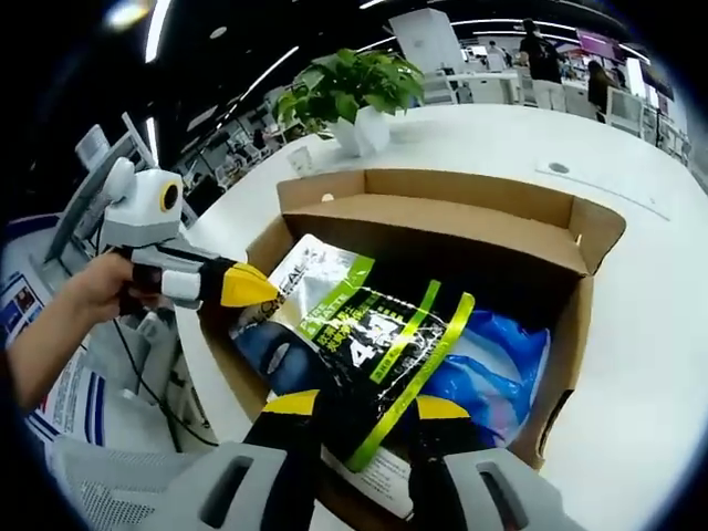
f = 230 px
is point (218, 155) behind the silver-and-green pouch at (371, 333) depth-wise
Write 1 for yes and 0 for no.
1
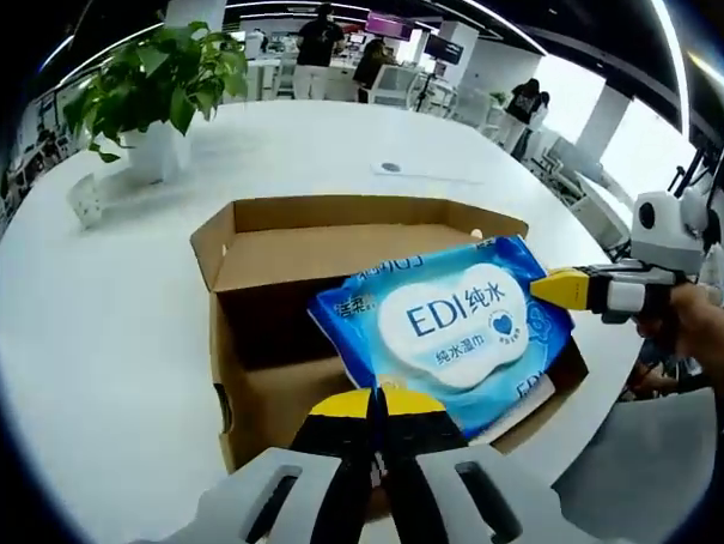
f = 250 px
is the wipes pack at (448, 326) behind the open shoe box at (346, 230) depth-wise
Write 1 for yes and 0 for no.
0
